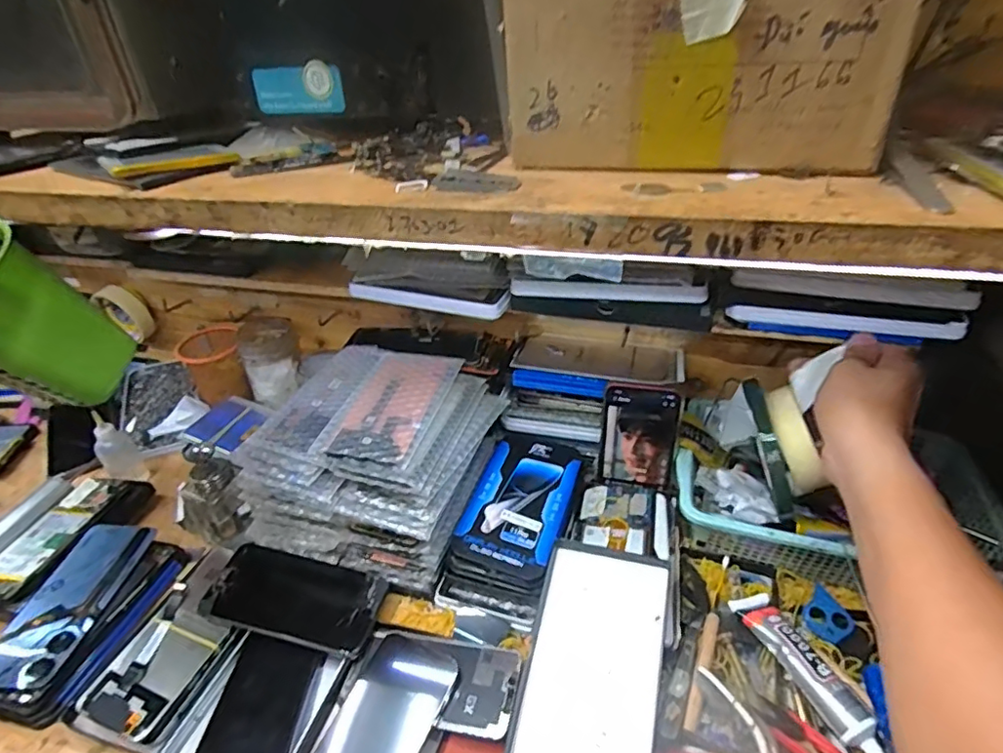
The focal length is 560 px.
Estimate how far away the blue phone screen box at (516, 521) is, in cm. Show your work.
Edges: (553, 442), (489, 579)
Real size ≈ 15.4 cm
Size in pixels = sqrt((553 - 489)^2 + (579 - 442)^2) = 151 px
Depth = focal length * real size / size in pixels = 560 * 15.4 / 151 = 57.1 cm
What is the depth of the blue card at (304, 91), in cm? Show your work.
Edges: (253, 91), (343, 87)
Real size ≈ 5.7 cm
Size in pixels = sqrt((343 - 253)^2 + (91 - 87)^2) = 90 px
Depth = focal length * real size / size in pixels = 560 * 5.7 / 90 = 35.5 cm
